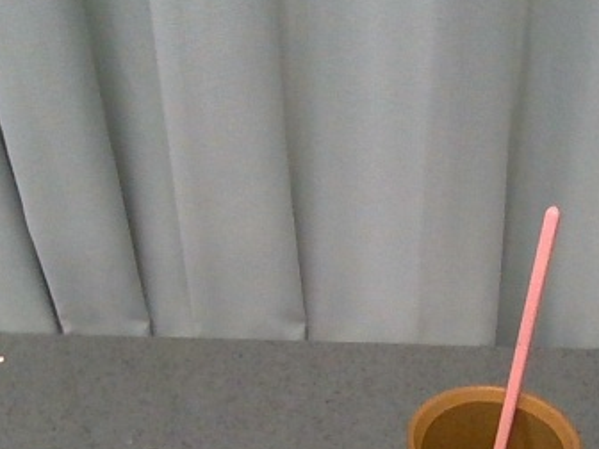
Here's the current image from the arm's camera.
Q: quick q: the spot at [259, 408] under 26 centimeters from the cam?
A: no
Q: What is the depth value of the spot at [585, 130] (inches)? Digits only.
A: 21.3
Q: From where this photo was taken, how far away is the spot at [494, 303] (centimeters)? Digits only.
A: 60.7
